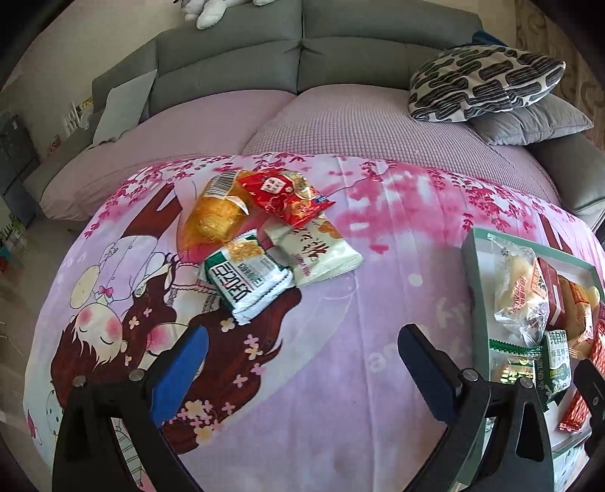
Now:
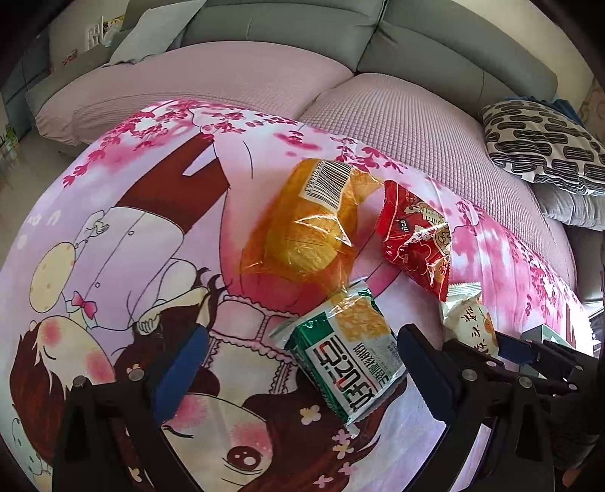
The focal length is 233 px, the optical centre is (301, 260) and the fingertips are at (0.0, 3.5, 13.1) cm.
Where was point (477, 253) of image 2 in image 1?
[382, 193]
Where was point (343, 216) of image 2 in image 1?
[245, 200]
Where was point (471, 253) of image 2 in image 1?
[374, 195]
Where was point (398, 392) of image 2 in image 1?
[293, 303]
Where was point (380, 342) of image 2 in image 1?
[255, 260]
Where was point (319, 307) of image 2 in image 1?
[219, 250]
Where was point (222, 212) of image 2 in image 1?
[178, 222]
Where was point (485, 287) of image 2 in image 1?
[392, 216]
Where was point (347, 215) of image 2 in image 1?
[246, 199]
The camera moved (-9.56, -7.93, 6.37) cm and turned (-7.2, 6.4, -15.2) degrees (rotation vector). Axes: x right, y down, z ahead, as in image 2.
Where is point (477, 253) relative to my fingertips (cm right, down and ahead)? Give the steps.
Match in image 1: (382, 193)
Lens distortion: too large to triangulate
Estimated depth ≈ 19.3 cm
Right of the camera ≈ 18.5 cm
Down from the camera ≈ -0.8 cm
Offset = (right, down, depth) - fingertips = (18.5, -0.8, 19.3) - (0.0, 3.5, 13.1) = (18.5, -4.3, 6.2) cm
Is that point where the fingertips would close? no
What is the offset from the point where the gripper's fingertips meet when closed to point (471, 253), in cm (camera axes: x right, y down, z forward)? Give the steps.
Match in image 1: (374, 195)
Lens distortion: too large to triangulate
Estimated depth ≈ 19.1 cm
Right of the camera ≈ 17.3 cm
Down from the camera ≈ -0.8 cm
Offset = (right, down, depth) - fingertips = (17.3, -0.8, 19.1) - (0.0, 3.5, 13.1) = (17.3, -4.3, 6.0) cm
Is that point where the fingertips would close? no
